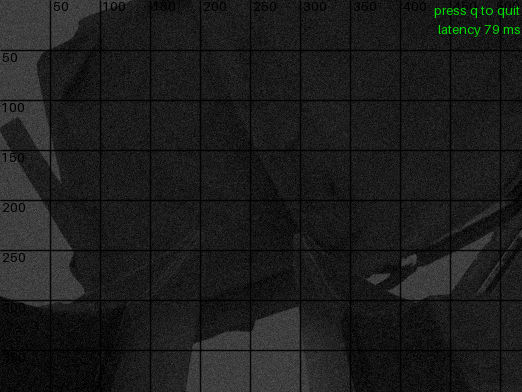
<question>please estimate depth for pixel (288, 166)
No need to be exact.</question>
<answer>It's about 8 inches away.</answer>
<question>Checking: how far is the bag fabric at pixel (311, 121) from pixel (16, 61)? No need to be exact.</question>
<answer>They're about 13 inches apart.</answer>
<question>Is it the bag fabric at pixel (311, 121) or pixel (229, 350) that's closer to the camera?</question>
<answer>The bag fabric at pixel (311, 121) is closer.</answer>
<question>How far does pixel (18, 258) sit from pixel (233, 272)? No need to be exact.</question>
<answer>About 10 inches, straight-line.</answer>
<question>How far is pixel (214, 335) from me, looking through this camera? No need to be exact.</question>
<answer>It's 9 inches away.</answer>
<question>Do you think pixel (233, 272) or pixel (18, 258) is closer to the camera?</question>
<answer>Pixel (233, 272), it seems.</answer>
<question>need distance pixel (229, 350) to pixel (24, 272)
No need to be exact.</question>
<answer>The distance is about 9 inches.</answer>
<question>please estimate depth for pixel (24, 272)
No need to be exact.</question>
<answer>13 inches.</answer>
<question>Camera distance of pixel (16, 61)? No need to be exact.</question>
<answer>I'd say 14 inches.</answer>
